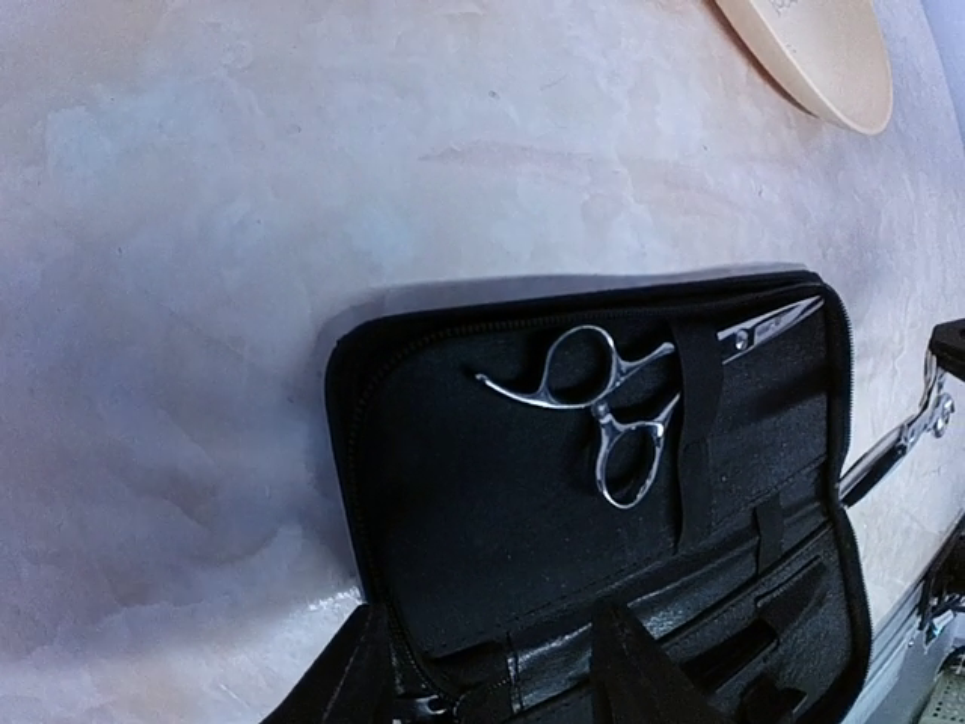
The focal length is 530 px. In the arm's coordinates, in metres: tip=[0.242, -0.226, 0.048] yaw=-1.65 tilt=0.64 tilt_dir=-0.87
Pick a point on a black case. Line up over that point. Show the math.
Black case: at (507, 576)
Going straight down, the gripper lands at: (422, 565)
Error right in the image ≈ 0.025 m
Error up in the image ≈ -0.008 m
Image right, in the arm's axes = (cos(yaw), sin(yaw)) = (cos(-1.65), sin(-1.65)) = (-0.079, -0.997)
Image up, in the arm's axes = (-sin(yaw), cos(yaw)) = (0.997, -0.079)
Move = error right × image right + error up × image up = 0.025 × (-0.079, -0.997) + (-0.008) × (0.997, -0.079) = (-0.010, -0.024) m
Target = tip + move = (0.242, -0.226) + (-0.010, -0.024) = (0.232, -0.250) m
Length of the move = √((-0.010)² + (-0.024)²) = 0.026 m
Lined up to begin with (within 0.02 m)? 0.026 ≥ 0.02, so no
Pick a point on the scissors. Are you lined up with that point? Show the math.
Scissors: at (739, 340)
Going straight down, the gripper lands at: (422, 565)
Error right in the image ≈ 0.115 m
Error up in the image ≈ 0.054 m
Image right, in the arm's axes = (cos(yaw), sin(yaw)) = (cos(-1.65), sin(-1.65)) = (-0.079, -0.997)
Image up, in the arm's axes = (-sin(yaw), cos(yaw)) = (0.997, -0.079)
Move = error right × image right + error up × image up = 0.115 × (-0.079, -0.997) + 0.054 × (0.997, -0.079) = (0.045, -0.119) m
Target = tip + move = (0.242, -0.226) + (0.045, -0.119) = (0.287, -0.345) m
Length of the move = √(0.045² + (-0.119)²) = 0.127 m
Lined up (within 0.02 m)? 0.127 ≥ 0.02, so no
